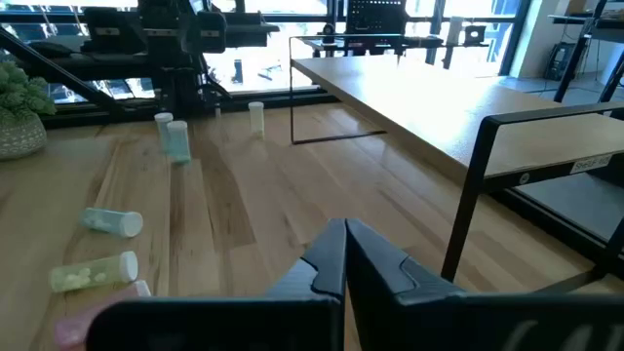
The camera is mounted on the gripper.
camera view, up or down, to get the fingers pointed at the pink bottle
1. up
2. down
2.
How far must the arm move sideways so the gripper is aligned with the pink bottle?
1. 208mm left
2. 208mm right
1.
